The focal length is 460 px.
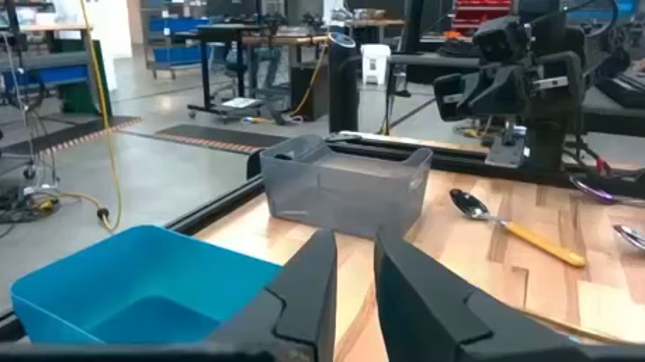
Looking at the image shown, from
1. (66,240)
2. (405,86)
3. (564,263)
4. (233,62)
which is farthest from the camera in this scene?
(233,62)

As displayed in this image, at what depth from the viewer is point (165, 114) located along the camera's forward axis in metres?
4.92

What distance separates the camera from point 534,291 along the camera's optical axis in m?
0.44

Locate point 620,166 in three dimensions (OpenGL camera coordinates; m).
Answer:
(0.481, 0.024, -0.738)

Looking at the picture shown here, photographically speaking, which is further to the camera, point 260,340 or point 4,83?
point 4,83

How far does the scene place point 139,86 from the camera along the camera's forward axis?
5620 mm

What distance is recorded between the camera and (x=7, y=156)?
3.24 metres

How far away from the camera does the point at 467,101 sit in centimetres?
55.3

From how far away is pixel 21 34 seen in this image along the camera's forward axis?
2838mm

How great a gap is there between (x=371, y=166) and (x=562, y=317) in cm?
39.9

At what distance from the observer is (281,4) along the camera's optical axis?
213.53 inches

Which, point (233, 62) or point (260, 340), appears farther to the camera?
point (233, 62)

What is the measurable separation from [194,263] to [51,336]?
121 mm

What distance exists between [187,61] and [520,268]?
600.1cm

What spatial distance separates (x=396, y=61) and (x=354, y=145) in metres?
0.42

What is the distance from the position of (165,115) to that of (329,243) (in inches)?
203.67

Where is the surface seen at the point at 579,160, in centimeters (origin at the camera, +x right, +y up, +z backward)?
(39.7, 3.2, -70.6)

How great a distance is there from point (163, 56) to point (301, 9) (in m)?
1.95

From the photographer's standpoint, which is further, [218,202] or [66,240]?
[66,240]

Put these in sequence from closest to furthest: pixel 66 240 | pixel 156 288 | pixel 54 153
pixel 156 288
pixel 66 240
pixel 54 153

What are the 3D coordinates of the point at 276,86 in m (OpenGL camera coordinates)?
(-0.539, 1.100, -5.240)

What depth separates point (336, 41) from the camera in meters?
2.10

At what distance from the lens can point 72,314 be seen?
361 millimetres
